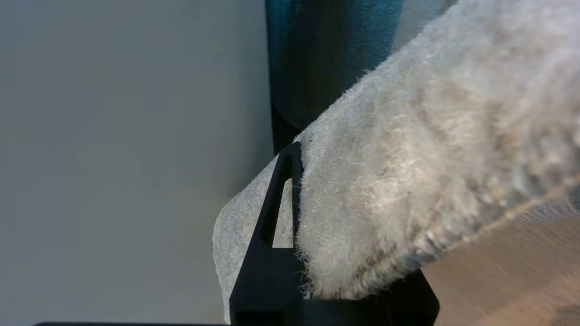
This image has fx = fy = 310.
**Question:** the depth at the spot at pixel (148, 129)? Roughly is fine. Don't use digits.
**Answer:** nineteen centimetres

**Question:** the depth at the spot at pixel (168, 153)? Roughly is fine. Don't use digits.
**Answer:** twenty centimetres

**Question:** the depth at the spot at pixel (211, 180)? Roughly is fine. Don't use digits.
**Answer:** twenty-four centimetres

